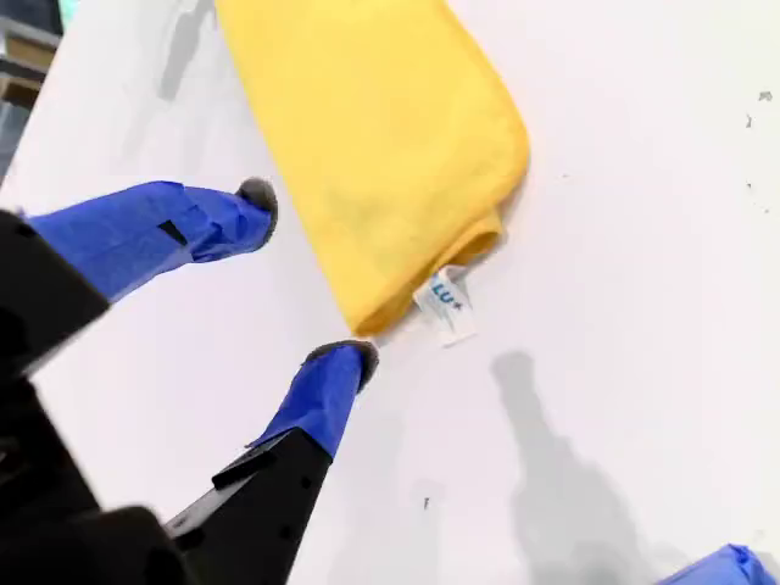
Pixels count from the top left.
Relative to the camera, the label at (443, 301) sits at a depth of 234 mm.
